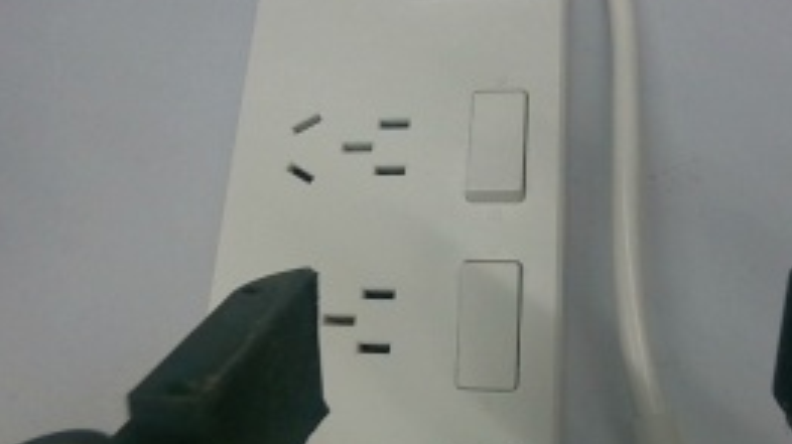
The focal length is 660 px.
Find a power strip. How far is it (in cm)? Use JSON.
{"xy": [397, 185], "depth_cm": 16.2}
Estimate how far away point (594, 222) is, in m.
0.176
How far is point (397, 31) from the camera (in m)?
0.174
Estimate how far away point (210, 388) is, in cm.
6.7
